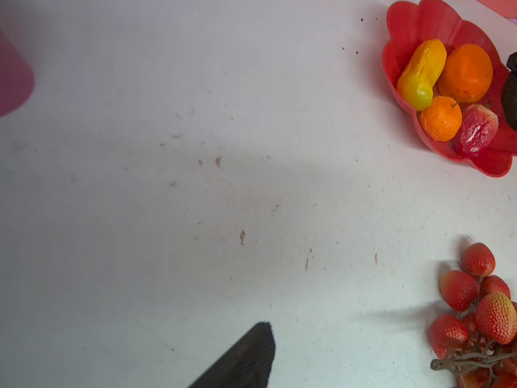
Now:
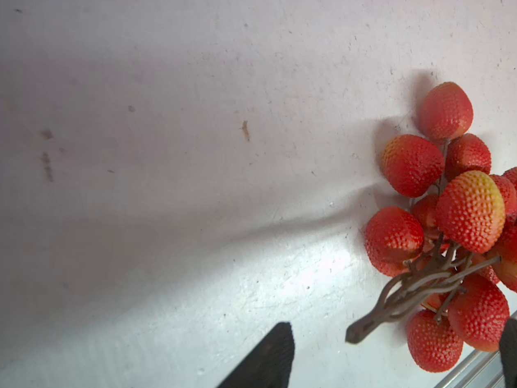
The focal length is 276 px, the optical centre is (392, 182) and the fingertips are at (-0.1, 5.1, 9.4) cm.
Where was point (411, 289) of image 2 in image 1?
[462, 356]
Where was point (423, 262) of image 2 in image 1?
[468, 350]
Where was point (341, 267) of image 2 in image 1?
[413, 354]
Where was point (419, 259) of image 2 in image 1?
[466, 349]
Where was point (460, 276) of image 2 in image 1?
[493, 359]
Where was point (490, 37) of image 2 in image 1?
[504, 218]
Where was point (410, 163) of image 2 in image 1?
[458, 286]
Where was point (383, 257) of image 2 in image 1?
[443, 344]
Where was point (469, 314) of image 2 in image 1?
out of view
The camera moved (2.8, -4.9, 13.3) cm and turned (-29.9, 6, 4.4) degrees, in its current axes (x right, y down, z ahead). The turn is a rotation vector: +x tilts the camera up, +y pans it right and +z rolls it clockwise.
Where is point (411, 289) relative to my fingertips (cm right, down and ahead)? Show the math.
In image 1: (462, 356)
Lens distortion: small, but non-square pixels can throw off triangulation
Depth ≈ 13.0 cm
Right of the camera ≈ 0.9 cm
Down from the camera ≈ 4.7 cm
Offset = (right, down, depth) − fingertips = (0.9, 4.7, 13.0) − (-0.1, 5.1, 9.4) = (1.0, -0.4, 3.6) cm
Between the fingers? no
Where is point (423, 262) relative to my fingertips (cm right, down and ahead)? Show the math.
In image 1: (468, 350)
Lens distortion: small, but non-square pixels can throw off triangulation
Depth ≈ 16.2 cm
Right of the camera ≈ 1.8 cm
Down from the camera ≈ 4.4 cm
Offset = (right, down, depth) − fingertips = (1.8, 4.4, 16.2) − (-0.1, 5.1, 9.4) = (1.9, -0.7, 6.8) cm
Between the fingers? no
